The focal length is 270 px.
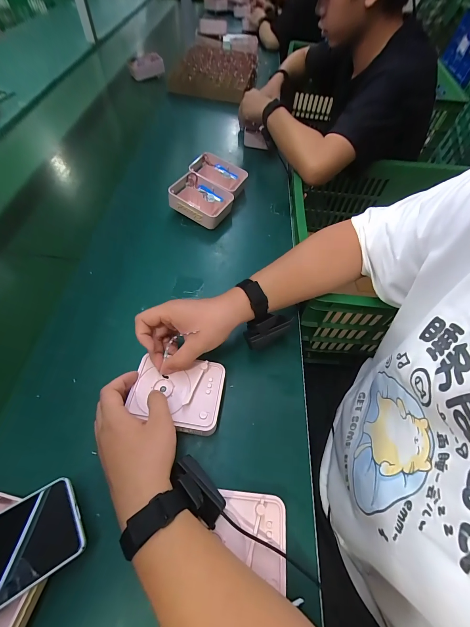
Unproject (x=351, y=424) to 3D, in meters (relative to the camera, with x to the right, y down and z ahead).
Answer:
(0.180, 0.171, 0.415)

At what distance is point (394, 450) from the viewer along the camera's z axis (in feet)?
1.023

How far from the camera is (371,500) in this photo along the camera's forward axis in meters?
0.304

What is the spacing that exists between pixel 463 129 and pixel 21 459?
1.996m

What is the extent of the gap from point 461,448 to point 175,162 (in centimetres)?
115.8

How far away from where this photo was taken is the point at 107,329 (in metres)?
0.486

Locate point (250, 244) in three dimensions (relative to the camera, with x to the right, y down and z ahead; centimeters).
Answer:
(3.5, -15.6, 60.7)

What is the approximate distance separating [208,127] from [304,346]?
80.7 cm

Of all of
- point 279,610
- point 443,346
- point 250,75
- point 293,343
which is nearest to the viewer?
point 279,610

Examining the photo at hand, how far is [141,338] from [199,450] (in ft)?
0.579

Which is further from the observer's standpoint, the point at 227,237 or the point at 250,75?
the point at 250,75

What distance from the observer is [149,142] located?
1.004 metres

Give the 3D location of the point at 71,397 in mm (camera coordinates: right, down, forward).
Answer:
(-279, 144, 461)

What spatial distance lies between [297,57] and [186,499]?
3.687 feet

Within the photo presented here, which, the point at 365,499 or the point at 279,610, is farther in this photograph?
the point at 365,499

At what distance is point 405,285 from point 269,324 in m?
0.190

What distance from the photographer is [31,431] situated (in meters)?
0.426

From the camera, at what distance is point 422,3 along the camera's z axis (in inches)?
63.67

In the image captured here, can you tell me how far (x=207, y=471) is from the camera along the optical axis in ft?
1.196

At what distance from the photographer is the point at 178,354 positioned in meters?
0.364

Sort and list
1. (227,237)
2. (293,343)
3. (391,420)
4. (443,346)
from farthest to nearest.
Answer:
(227,237)
(293,343)
(391,420)
(443,346)

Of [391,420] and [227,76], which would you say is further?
[227,76]

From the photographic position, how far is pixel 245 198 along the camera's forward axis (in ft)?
2.270
